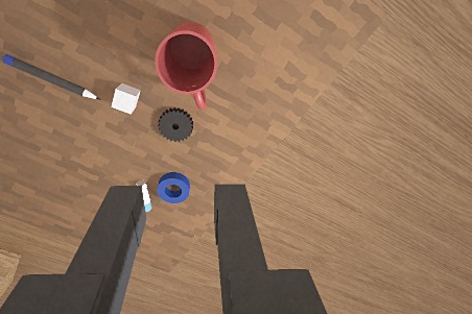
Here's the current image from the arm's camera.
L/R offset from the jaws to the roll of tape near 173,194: left 4 centimeters
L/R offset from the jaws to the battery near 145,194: left 9 centimeters
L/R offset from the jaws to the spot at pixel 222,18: right 4 centimeters
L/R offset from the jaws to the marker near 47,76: left 21 centimeters
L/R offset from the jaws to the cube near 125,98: left 10 centimeters
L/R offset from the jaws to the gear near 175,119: left 3 centimeters
